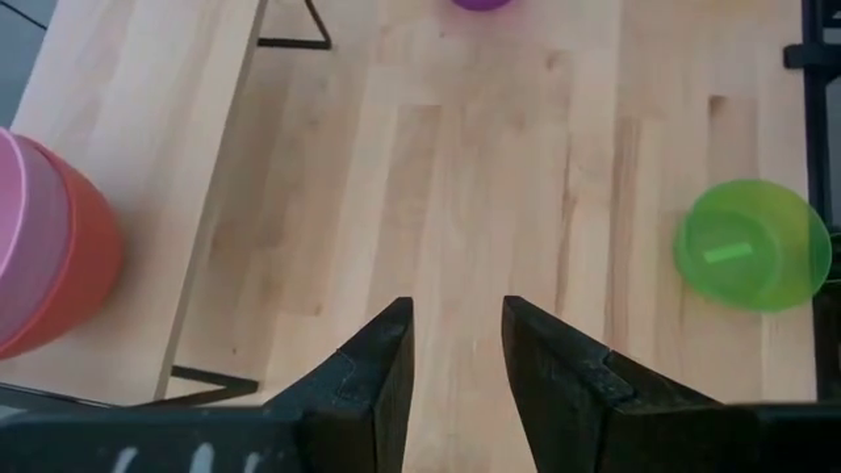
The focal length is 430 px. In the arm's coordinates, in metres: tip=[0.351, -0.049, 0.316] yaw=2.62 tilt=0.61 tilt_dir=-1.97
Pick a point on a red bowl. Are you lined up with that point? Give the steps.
Red bowl: pixel (86, 280)
Going straight down, the gripper lands at: (464, 343)
Gap right in the picture ≈ -0.232 m
Gap up in the picture ≈ 0.035 m
Picture right, in the arm's axes = (cos(yaw), sin(yaw)) = (cos(2.62), sin(2.62)) = (-0.867, 0.498)
Picture up, in the arm's axes = (-sin(yaw), cos(yaw)) = (-0.498, -0.867)
Move = gap right × picture right + gap up × picture up = -0.232 × (-0.867, 0.498) + 0.035 × (-0.498, -0.867) = (0.184, -0.146) m
Goal = tip + move = (0.351, -0.049) + (0.184, -0.146) = (0.535, -0.195) m
Distance to move = √(0.184² + (-0.146)²) = 0.235 m
Lined up (within 0.02 m)? 0.235 ≥ 0.02, so no
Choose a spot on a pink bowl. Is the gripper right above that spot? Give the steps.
Pink bowl: pixel (33, 192)
Going straight down, the gripper lands at: (464, 343)
Gap right in the picture ≈ -0.235 m
Gap up in the picture ≈ 0.077 m
Picture right, in the arm's axes = (cos(yaw), sin(yaw)) = (cos(2.62), sin(2.62)) = (-0.867, 0.498)
Picture up, in the arm's axes = (-sin(yaw), cos(yaw)) = (-0.498, -0.867)
Move = gap right × picture right + gap up × picture up = -0.235 × (-0.867, 0.498) + 0.077 × (-0.498, -0.867) = (0.165, -0.184) m
Goal = tip + move = (0.351, -0.049) + (0.165, -0.184) = (0.516, -0.233) m
Distance to move = √(0.165² + (-0.184)²) = 0.247 m
Lined up (within 0.02 m)? 0.247 ≥ 0.02, so no
